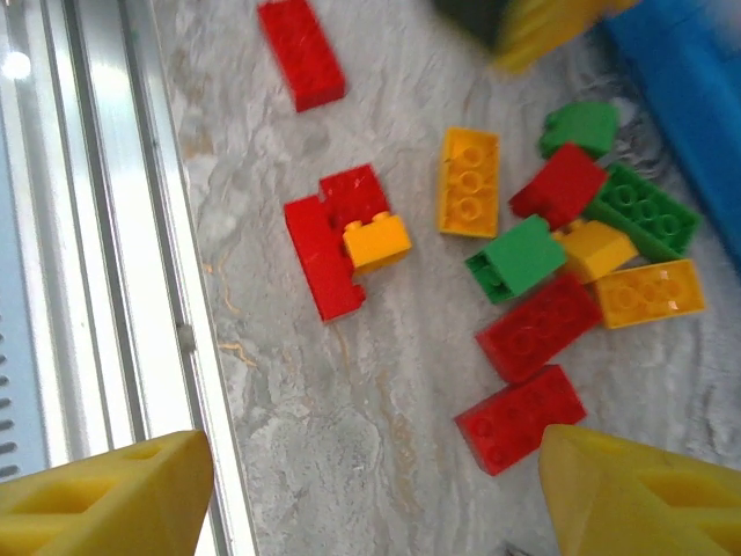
Question: With image x growing to the right, if the target is the yellow brick at pixel (469,156) and the gripper is at the long red lego at pixel (313,72), is the error (target x minus gripper x) positive or negative?
Answer: positive

Question: Suppose a bug flipped the camera feed horizontally. Would the yellow brick at pixel (469,156) then show up to the right or left of the long red lego at pixel (313,72)?
Answer: left

